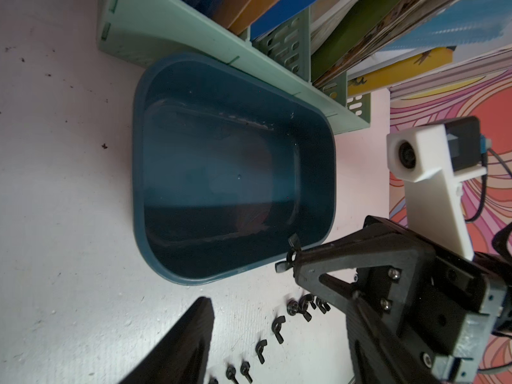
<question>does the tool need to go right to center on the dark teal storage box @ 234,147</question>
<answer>Nope</answer>
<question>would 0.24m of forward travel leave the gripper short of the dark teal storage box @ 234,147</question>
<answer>Nope</answer>
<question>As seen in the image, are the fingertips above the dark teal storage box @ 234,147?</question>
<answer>Nope</answer>
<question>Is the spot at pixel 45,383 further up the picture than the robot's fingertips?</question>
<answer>Nope</answer>
